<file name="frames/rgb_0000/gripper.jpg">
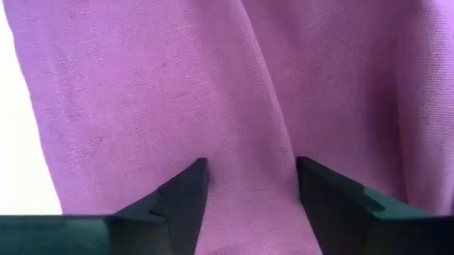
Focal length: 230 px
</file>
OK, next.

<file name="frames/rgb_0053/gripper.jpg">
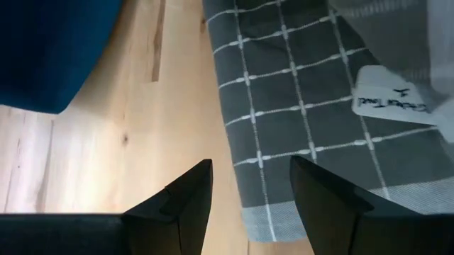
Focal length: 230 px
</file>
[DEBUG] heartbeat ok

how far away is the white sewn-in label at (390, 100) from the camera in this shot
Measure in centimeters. 13.4 cm
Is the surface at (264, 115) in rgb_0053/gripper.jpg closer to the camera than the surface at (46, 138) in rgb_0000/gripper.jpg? nope
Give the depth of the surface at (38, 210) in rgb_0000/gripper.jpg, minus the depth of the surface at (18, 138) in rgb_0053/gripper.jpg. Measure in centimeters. -22.6 cm
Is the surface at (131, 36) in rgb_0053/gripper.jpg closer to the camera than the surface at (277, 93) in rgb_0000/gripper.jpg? nope
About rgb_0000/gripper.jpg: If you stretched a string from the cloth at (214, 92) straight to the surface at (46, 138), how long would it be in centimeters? 8.1 cm
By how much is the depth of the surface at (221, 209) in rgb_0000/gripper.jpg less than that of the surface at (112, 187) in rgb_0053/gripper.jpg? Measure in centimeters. 12.8 cm
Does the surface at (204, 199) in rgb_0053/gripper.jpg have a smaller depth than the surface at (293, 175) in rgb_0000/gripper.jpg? yep
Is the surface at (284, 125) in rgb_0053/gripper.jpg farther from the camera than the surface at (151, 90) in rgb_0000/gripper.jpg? yep
